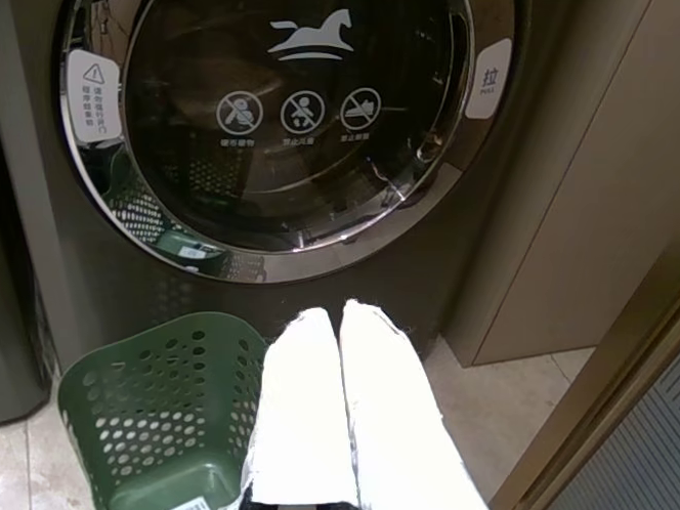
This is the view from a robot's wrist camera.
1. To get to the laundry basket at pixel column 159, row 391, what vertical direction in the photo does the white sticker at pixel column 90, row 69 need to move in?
down
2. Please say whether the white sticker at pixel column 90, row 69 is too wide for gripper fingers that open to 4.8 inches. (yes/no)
no
